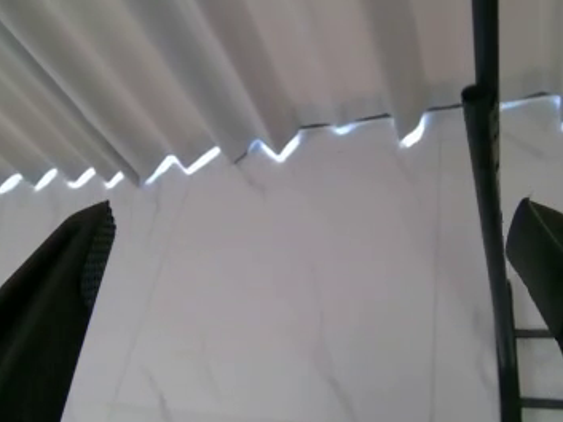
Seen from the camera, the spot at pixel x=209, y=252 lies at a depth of 1.52 m.
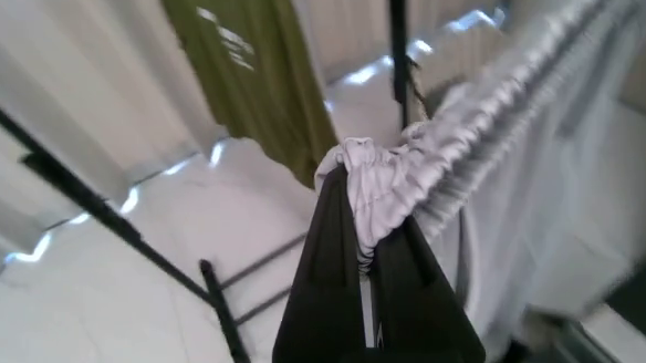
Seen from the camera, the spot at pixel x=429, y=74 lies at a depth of 1.09 m.
